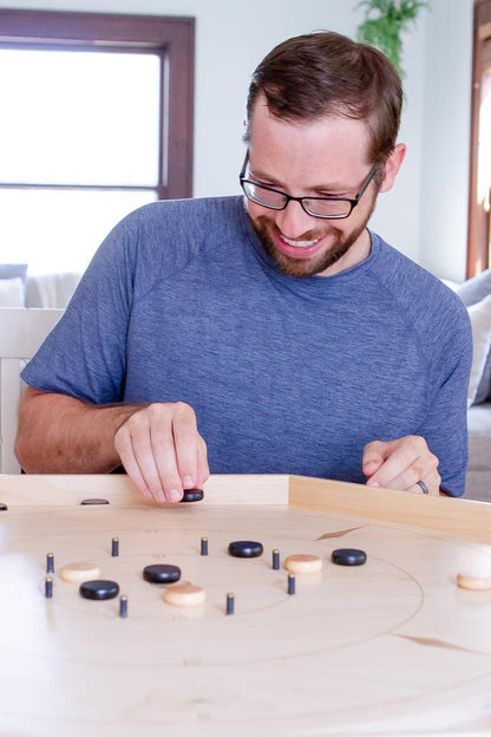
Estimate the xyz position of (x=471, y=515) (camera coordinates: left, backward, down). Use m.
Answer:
(-0.25, -1.06, 0.16)

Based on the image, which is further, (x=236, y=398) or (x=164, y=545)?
(x=236, y=398)

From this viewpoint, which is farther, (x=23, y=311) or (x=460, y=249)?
(x=460, y=249)

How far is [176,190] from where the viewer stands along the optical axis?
189 inches

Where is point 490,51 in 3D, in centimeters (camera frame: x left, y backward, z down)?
(-104, -413, -134)

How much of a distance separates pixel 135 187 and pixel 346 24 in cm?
132

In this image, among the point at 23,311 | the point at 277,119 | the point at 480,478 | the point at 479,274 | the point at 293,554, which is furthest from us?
the point at 479,274

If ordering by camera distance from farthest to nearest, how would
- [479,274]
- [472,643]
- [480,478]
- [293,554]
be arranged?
[479,274] → [480,478] → [293,554] → [472,643]

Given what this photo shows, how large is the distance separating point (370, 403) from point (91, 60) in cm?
368

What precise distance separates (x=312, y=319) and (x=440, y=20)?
3579mm

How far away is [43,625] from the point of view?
73cm

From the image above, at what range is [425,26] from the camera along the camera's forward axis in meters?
4.84

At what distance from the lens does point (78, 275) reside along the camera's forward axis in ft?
13.8

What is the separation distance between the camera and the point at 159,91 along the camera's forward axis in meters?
4.80

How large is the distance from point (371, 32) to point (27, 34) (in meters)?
1.64

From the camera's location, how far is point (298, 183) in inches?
52.7

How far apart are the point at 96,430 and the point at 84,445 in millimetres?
39

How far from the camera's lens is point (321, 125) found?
52.4 inches

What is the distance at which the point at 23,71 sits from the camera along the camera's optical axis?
184 inches

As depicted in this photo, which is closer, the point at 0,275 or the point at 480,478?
the point at 480,478

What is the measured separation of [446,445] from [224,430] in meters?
0.36

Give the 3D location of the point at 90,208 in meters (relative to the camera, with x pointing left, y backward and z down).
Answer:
(0.76, -4.78, -0.78)

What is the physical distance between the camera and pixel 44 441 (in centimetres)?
141
